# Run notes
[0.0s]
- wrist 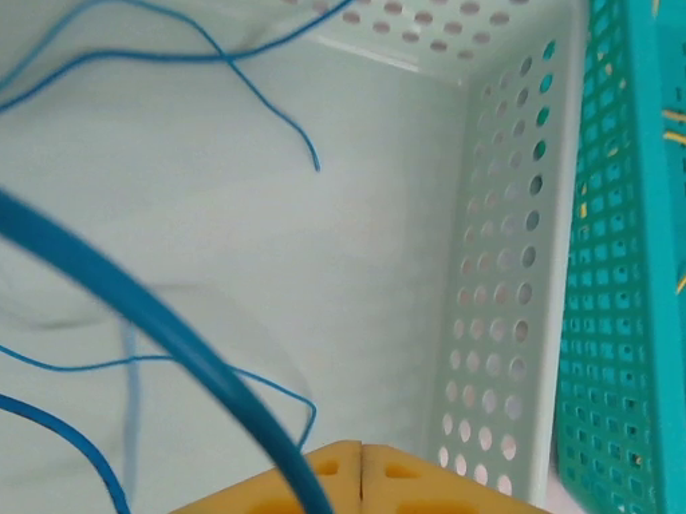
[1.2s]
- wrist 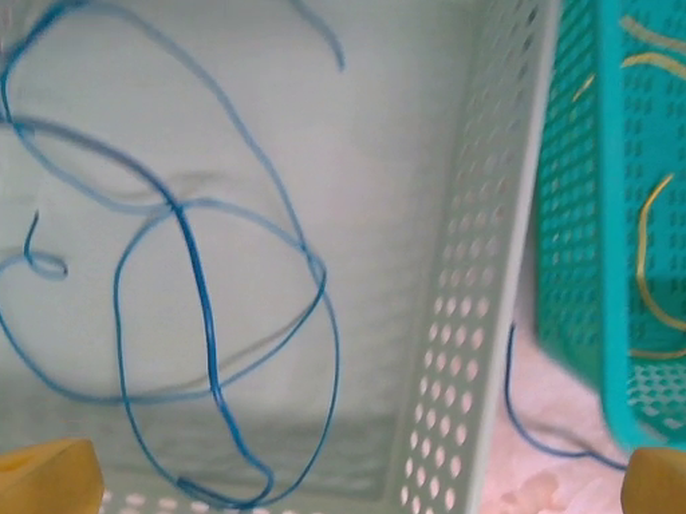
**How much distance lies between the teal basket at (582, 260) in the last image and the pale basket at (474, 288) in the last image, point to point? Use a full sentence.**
The real-world distance between the teal basket at (582, 260) in the last image and the pale basket at (474, 288) in the last image is approximately 5.6 centimetres.

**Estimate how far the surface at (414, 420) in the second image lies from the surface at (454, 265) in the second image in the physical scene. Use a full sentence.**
Taking depth into account, the surface at (454, 265) in the second image and the surface at (414, 420) in the second image are 8.7 centimetres apart.

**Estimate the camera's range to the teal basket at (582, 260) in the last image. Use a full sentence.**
The camera depth at the teal basket at (582, 260) in the last image is 25.6 centimetres.

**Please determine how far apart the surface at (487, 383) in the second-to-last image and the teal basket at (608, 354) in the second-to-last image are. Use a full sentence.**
distance from the surface at (487, 383) in the second-to-last image to the teal basket at (608, 354) in the second-to-last image is roughly 5.3 centimetres

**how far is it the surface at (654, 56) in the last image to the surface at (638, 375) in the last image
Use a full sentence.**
distance from the surface at (654, 56) in the last image to the surface at (638, 375) in the last image is roughly 21.4 centimetres

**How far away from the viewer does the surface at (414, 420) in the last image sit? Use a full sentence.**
From the lens, the surface at (414, 420) in the last image is about 28.2 centimetres away.

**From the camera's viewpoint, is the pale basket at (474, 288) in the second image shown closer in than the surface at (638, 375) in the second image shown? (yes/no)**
yes

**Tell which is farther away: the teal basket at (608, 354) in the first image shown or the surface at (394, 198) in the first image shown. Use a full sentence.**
Of the teal basket at (608, 354) in the first image shown and the surface at (394, 198) in the first image shown, the one with the larger depth is the surface at (394, 198) in the first image shown.

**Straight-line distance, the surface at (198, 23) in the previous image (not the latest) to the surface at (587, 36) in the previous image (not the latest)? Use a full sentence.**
As the crow flies, the surface at (198, 23) in the previous image (not the latest) to the surface at (587, 36) in the previous image (not the latest) is 16.9 centimetres.

